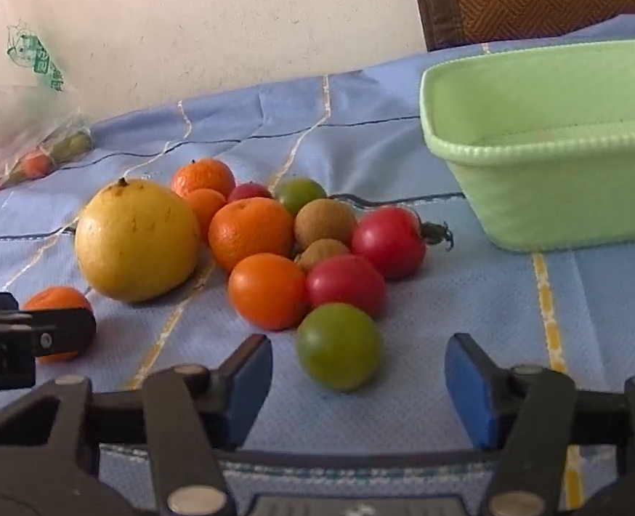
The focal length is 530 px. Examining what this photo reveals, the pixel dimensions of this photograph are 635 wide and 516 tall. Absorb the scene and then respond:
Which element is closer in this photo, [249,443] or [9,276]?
[249,443]

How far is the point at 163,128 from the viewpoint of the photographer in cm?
55.9

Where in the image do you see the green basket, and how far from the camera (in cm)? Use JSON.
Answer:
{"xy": [609, 159], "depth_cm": 17.0}

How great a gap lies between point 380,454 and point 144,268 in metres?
0.140

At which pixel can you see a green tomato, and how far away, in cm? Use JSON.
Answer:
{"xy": [340, 346], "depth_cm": 17.2}

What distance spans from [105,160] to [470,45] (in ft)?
1.201

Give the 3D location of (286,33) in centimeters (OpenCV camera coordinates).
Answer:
(-3.3, -22.3, 50.8)

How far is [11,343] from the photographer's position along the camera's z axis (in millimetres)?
153

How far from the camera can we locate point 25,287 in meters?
0.308

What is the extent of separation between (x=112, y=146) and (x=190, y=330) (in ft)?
1.352

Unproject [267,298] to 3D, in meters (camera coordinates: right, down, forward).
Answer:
(-0.019, 0.015, 0.207)

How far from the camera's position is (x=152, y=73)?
0.565 metres

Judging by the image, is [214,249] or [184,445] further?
[214,249]

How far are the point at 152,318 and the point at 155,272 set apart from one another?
0.022m

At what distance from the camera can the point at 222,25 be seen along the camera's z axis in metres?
0.518

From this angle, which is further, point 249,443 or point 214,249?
point 214,249

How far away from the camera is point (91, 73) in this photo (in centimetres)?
58.2

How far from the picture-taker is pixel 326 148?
0.369 meters

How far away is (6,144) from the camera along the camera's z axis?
527mm
